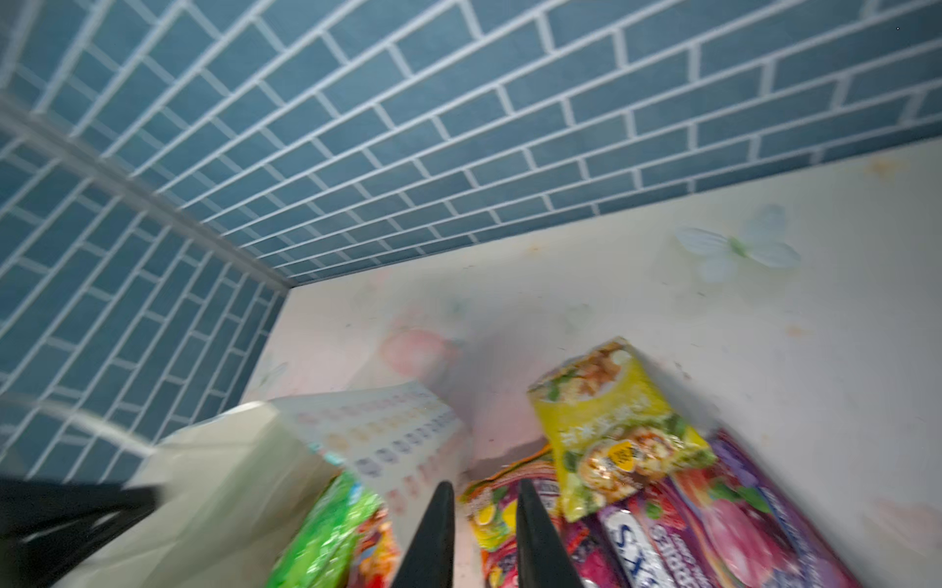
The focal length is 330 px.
Horizontally in the image, the yellow packet at [619, 437] is, relative to the bright green glossy packet at [309, 566], to the right.
In image terms, the vertical direction the yellow packet at [619, 437] must move to reach the bright green glossy packet at [309, 566] is down.
